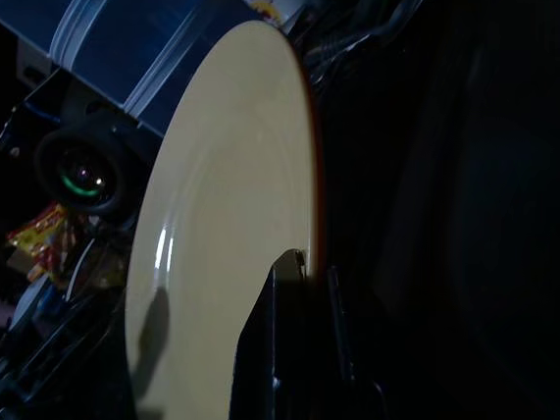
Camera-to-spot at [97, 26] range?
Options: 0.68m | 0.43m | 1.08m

0.43m

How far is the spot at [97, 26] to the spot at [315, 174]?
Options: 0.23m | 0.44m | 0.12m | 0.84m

0.44m

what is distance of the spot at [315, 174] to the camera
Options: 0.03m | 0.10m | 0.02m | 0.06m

0.10m

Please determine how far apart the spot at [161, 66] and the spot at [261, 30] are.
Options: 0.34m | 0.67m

0.34m

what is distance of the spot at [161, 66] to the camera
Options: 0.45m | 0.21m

0.45m

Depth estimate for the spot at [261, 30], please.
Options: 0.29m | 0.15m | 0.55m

0.15m

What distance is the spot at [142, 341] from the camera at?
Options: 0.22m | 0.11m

0.22m

